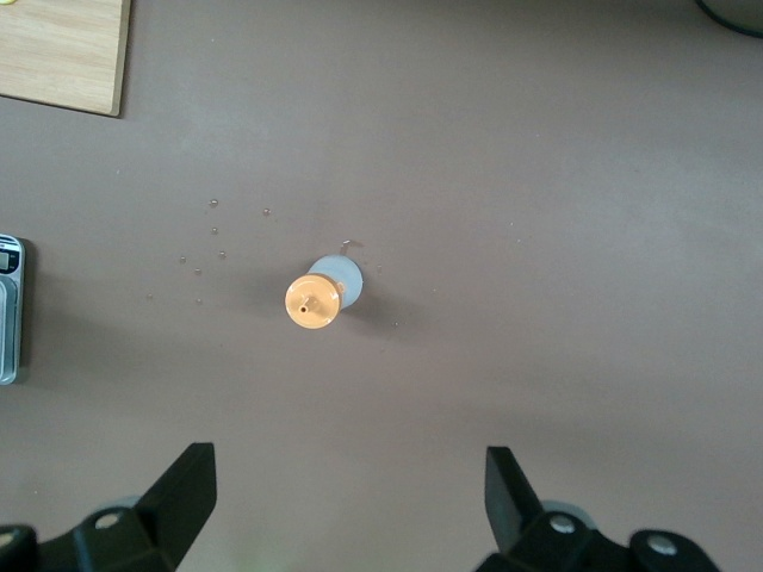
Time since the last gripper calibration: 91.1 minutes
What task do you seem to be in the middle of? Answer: I can't be sure, but I may be about to pick something up or wipe the surface, since my open gripper is above a small item with droplets nearby.
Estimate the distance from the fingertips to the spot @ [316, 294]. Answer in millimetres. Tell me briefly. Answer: The spot @ [316, 294] is 292 millimeters away.
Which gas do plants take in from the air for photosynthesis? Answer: Plants take in carbon dioxide for photosynthesis.
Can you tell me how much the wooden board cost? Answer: No, I can't tell its price from a photo.
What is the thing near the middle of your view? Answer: It's a small bottle-like container with a pale blue body and a yellow-orange top.
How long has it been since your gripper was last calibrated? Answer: It has been 91.1 minutes since my gripper was last calibrated.
